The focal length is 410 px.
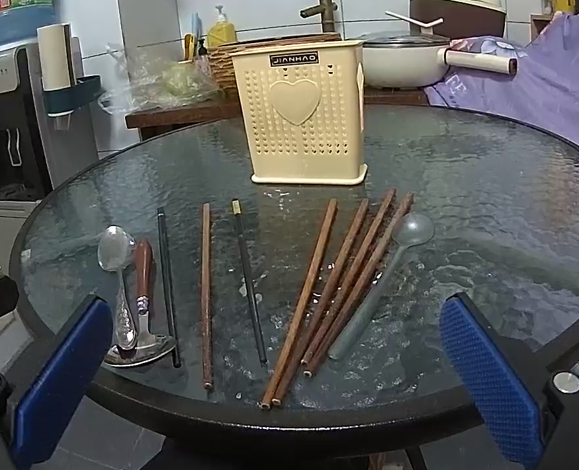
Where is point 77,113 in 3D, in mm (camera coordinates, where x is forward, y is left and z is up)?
(1032, 620, 339)

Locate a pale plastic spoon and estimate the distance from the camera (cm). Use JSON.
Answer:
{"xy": [379, 281], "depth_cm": 29.1}

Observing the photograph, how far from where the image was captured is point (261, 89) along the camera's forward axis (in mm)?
423

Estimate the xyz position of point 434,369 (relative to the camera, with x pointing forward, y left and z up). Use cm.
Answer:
(21.3, -8.2, -7.8)

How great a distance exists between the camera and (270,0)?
48.34 inches

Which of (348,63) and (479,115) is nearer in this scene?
(348,63)

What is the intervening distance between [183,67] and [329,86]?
822 mm

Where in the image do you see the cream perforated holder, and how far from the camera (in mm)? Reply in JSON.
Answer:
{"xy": [304, 116], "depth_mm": 425}

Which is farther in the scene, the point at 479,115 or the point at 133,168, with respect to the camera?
the point at 479,115

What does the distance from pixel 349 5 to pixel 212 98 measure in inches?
23.35

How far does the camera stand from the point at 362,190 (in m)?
0.439

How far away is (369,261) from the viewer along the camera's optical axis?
0.306 m

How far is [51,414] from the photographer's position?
7.2 cm

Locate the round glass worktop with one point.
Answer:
(505, 175)

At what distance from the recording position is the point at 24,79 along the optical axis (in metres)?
0.794

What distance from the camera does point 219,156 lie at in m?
0.607

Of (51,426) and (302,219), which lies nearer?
(51,426)

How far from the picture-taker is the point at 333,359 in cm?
22.9

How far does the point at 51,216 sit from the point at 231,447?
39.6 cm

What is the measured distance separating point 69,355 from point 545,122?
0.873m
